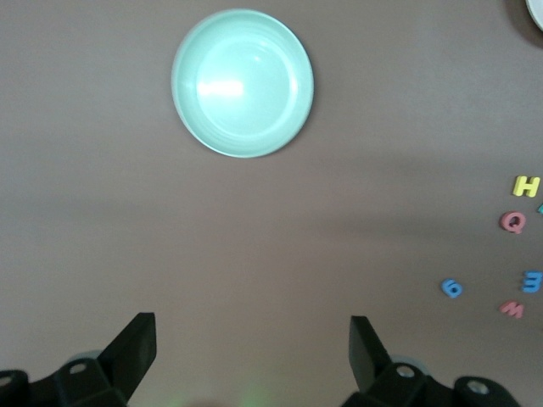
wrist cam up-down from the tool axis to the blue plate seen at (242, 74) = Up 22.9 centimeters
TCP advance needed to reach the blue plate seen at (242, 74) = 34.0 centimeters
the blue plate seen at (242, 74) horizontal side vs hand = Left
